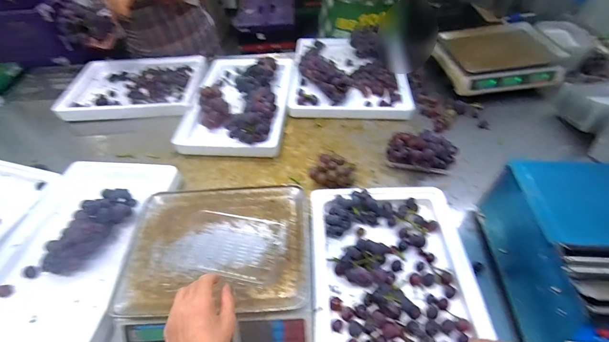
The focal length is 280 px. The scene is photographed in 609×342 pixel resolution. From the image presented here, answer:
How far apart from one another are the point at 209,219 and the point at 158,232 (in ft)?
0.320

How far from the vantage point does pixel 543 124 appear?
2.707 ft

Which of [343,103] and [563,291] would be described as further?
[343,103]

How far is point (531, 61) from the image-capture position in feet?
2.804

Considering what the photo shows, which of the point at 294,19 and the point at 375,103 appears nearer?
the point at 375,103

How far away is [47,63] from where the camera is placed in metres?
1.247

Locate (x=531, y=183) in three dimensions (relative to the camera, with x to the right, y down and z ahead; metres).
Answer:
(0.407, 0.022, 0.503)

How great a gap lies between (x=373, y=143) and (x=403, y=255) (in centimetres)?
35.7

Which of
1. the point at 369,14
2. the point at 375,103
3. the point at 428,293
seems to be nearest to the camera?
the point at 428,293

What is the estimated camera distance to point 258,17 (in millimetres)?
2218

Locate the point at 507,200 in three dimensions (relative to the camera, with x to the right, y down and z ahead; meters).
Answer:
(0.397, 0.058, 0.549)

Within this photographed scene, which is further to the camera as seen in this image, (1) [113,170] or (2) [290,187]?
(1) [113,170]

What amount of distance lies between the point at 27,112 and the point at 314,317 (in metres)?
1.333

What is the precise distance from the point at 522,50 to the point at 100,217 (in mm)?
1225

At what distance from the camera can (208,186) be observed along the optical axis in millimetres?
753

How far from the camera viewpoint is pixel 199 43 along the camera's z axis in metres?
1.182

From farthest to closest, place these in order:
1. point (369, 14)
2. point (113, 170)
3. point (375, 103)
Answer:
point (369, 14), point (375, 103), point (113, 170)

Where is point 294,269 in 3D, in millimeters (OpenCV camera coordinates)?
(-17, 172, 490)

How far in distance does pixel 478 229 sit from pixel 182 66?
1.150 metres

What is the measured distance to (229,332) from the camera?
0.341 meters

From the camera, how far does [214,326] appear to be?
0.331 meters

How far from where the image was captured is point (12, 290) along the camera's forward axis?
586 millimetres

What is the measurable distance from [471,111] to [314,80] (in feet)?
1.690
